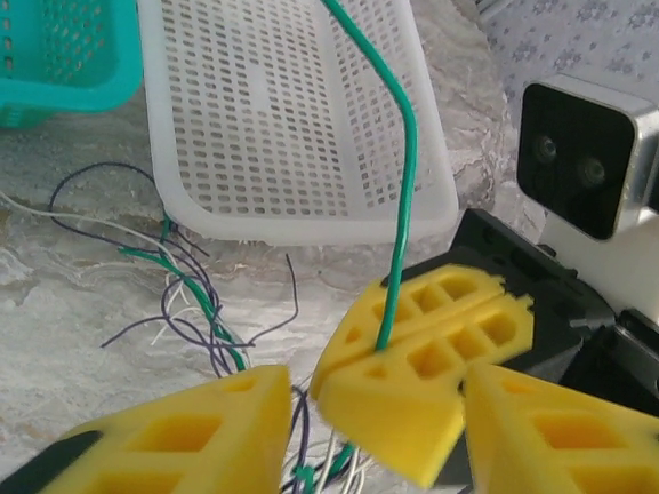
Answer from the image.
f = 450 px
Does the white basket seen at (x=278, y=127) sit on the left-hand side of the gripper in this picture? yes
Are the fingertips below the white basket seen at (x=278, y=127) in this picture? Yes.
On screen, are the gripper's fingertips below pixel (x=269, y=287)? Yes.
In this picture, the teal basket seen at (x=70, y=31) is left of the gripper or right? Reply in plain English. Should be left.
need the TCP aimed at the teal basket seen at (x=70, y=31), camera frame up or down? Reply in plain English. It has to go up to point at the teal basket seen at (x=70, y=31).
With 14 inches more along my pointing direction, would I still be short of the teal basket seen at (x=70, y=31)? no
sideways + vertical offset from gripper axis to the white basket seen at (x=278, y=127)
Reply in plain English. The in-plane displacement from the gripper axis to the white basket seen at (x=278, y=127) amounts to 3.7 inches to the left and 1.3 inches down.
